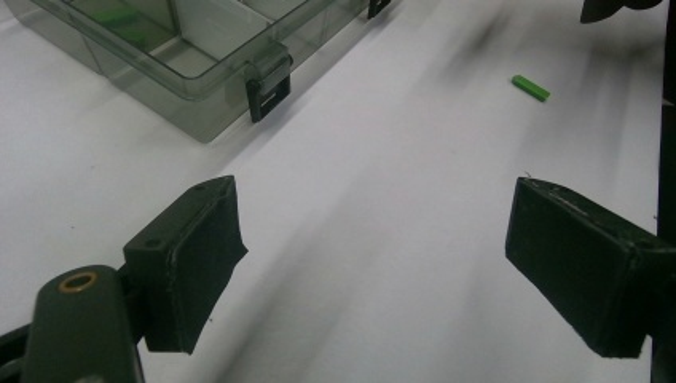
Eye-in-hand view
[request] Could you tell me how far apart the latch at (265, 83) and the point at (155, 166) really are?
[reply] Approximately 6.0 centimeters.
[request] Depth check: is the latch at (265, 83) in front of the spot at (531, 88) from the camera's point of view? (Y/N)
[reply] Y.
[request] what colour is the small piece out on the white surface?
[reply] It's green.
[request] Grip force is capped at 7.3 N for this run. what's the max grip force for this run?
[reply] The grip force limit is 7.3 N.
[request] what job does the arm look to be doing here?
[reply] It looks like it's picking up small pieces and putting them in the compartment box.
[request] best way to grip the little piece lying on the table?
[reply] Lightly, across its narrow sides
